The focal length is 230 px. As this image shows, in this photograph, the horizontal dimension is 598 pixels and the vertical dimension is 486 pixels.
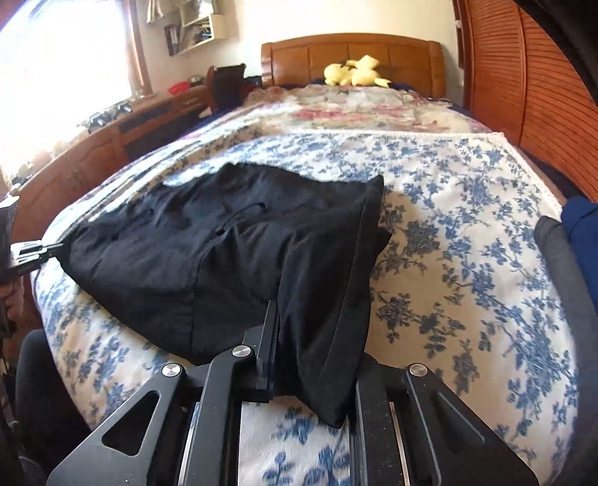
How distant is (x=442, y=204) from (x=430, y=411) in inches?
12.99

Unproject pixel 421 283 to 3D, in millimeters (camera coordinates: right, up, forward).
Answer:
(129, -36, 204)

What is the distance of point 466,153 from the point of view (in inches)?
16.04

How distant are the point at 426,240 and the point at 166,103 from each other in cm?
180.7

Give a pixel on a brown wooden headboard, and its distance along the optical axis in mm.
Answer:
[299,56], 1360 mm

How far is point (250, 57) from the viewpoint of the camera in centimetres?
151.6

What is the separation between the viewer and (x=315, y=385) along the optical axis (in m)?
0.084

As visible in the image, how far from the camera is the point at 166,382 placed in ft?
0.188

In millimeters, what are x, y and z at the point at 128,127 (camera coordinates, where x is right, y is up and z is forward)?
(-1044, 761, 1027)

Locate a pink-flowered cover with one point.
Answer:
(355,108)

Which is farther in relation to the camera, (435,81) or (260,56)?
(260,56)

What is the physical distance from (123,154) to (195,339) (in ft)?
4.792

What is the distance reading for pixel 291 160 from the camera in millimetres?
483

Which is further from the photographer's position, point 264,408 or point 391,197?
point 391,197

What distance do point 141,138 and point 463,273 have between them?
5.587ft

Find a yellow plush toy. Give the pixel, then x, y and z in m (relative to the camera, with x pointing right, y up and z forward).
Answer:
(355, 75), at (0.424, 1.173, 1.199)

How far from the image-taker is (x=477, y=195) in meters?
0.294

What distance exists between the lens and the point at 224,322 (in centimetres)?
16.5

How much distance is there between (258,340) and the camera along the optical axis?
91 millimetres

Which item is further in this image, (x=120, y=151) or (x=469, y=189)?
(x=120, y=151)
